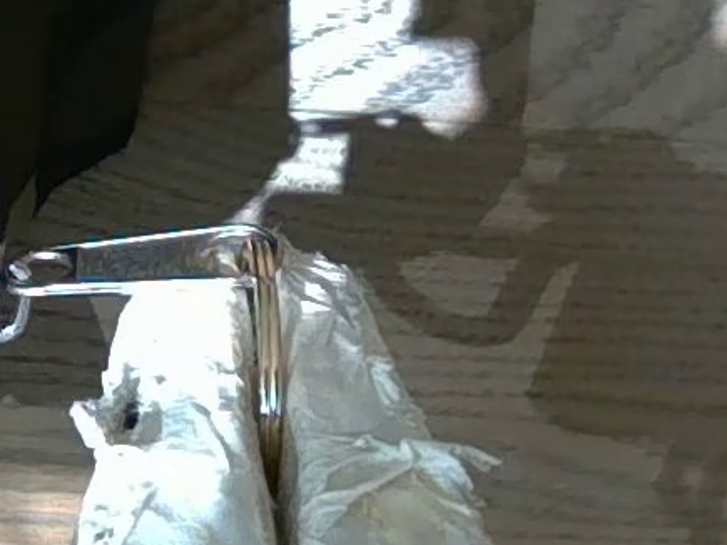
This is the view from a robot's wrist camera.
which farther the point at <234, 310> vs the point at <711, 311> = point at <711, 311>
Euclidean distance the point at <711, 311> to the point at <203, 144> (centimetres) = 13
the point at <9, 388> distance from the point at <679, 164> (centimetres) = 18
the point at <203, 144> camera range (centimetres) = 27
Euclidean the point at <353, 37>–the point at <234, 310> (centimetres) = 17
